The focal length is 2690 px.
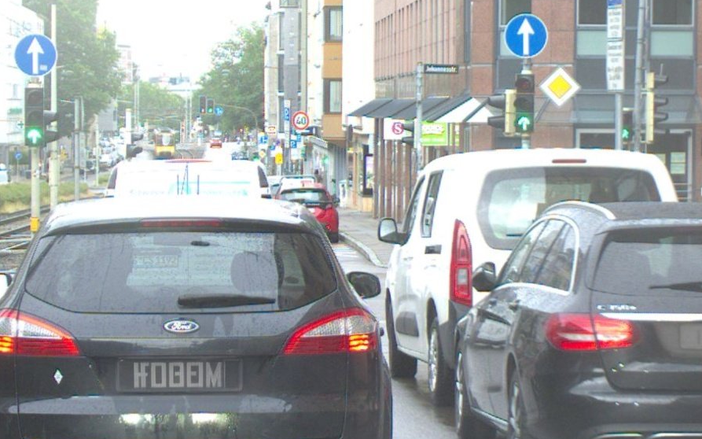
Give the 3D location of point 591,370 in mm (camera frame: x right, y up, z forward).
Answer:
(1133, -703, 12717)

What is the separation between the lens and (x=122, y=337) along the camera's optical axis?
10552mm

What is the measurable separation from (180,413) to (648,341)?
2.99 metres

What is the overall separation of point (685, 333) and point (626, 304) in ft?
1.06

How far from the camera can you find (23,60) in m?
37.3

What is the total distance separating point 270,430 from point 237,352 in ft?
1.09

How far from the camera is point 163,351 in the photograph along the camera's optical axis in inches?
414

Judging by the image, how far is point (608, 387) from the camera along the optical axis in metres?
12.7

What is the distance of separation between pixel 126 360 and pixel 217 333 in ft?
1.23

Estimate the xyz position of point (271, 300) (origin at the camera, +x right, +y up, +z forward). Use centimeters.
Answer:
(-31, -32, 1060)

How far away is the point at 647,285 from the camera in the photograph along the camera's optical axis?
12.6 m

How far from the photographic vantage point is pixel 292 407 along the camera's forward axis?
10656 mm

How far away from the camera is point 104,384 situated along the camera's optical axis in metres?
10.5

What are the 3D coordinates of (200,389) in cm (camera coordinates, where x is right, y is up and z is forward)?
(-59, -66, 1057)

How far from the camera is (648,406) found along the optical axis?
12.7 m

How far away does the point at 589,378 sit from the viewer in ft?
41.8
